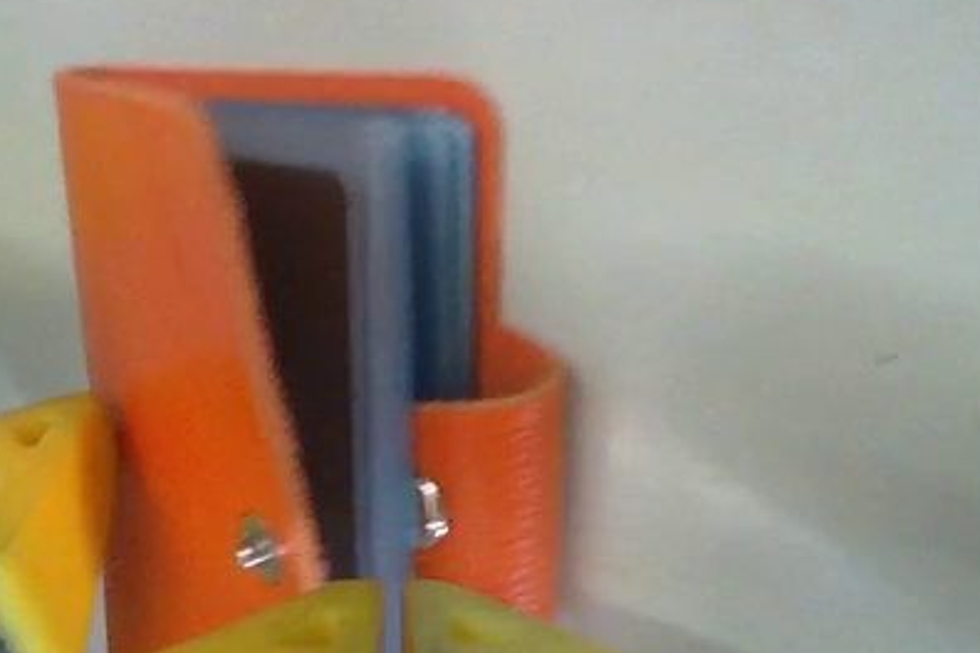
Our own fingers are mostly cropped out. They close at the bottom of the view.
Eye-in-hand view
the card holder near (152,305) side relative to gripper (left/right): Left.
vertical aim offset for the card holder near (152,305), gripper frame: Up by 0.4 in.
